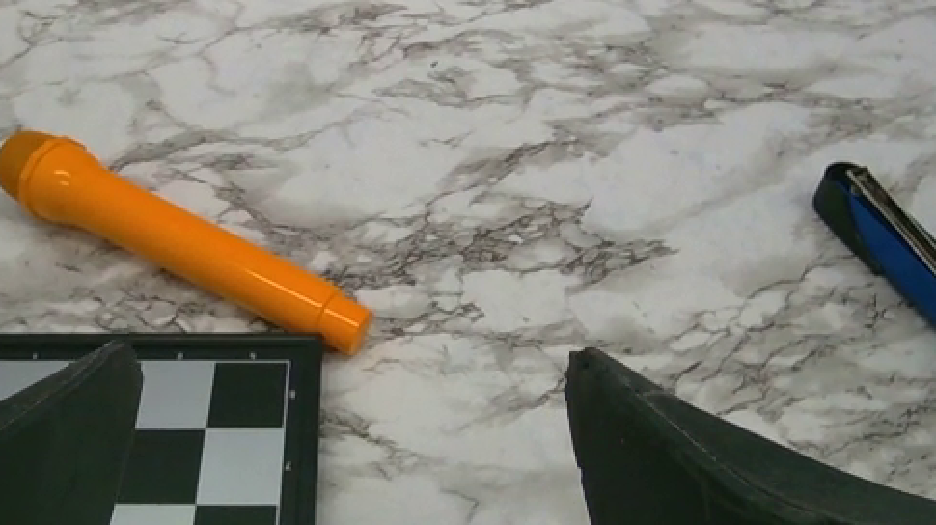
For alignment with the orange toy microphone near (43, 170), is a rightward move of the end effector required? True or false?
false
Q: lateral offset of the blue stapler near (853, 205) from the end effector's fingertips. Give it in centimeters.
right: 27.3cm
Tell me whether the jaws would still fall short of the orange toy microphone once pushed 17cm along their axis. True or false?
true
distance from camera to the blue stapler, in centimeters?
42.2cm
